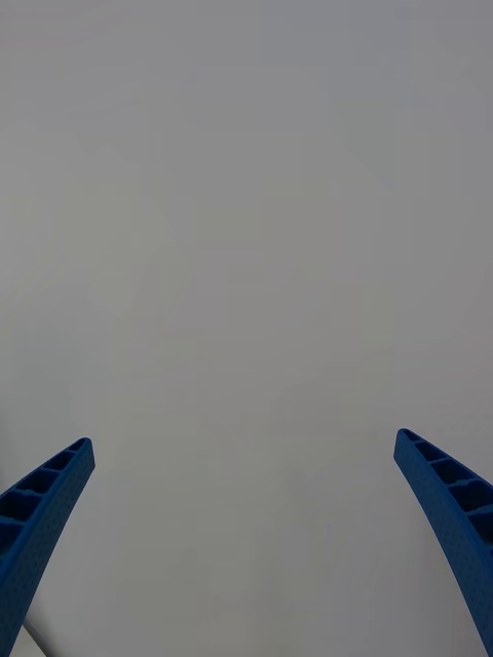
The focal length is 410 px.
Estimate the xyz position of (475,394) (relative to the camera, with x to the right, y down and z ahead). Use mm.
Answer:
(129, 35, 221)

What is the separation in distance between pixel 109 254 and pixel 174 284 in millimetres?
72

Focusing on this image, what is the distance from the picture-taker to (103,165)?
1.114 feet

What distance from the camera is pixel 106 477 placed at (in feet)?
1.041

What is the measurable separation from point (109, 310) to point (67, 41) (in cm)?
26.0

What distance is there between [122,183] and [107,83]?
0.310ft

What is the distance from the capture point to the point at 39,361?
35.5 cm

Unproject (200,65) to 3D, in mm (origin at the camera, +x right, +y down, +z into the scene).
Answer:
(-31, -202, 303)

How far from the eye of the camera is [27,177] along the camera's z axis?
377 mm

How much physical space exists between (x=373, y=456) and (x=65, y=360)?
0.842 feet

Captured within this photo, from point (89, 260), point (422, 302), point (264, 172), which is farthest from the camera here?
point (89, 260)

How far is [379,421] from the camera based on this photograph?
237mm

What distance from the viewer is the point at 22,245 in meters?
0.373

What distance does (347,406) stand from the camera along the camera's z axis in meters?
0.245

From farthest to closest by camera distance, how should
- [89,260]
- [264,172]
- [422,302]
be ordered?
1. [89,260]
2. [264,172]
3. [422,302]

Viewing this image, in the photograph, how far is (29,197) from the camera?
1.225 feet

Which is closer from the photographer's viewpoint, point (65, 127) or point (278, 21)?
point (278, 21)

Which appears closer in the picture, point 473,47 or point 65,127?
point 473,47

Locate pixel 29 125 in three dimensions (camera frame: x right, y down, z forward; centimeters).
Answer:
(-20.4, -19.7, 38.1)

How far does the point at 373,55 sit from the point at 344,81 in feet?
0.072

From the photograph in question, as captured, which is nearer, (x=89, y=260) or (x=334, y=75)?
(x=334, y=75)

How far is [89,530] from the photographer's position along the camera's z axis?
32.0 cm

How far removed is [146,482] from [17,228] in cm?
26.3
